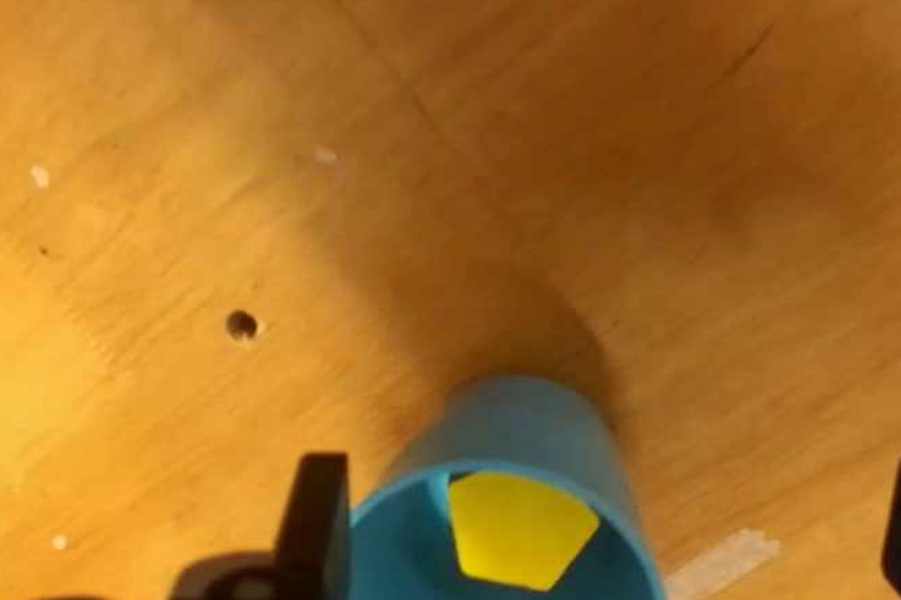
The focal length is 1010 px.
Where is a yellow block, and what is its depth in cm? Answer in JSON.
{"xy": [521, 532], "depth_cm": 26.8}
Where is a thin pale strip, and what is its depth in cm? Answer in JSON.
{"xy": [723, 567], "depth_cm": 29.0}
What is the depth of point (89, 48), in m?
0.264
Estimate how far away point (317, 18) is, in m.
0.252
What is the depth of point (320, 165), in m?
0.265
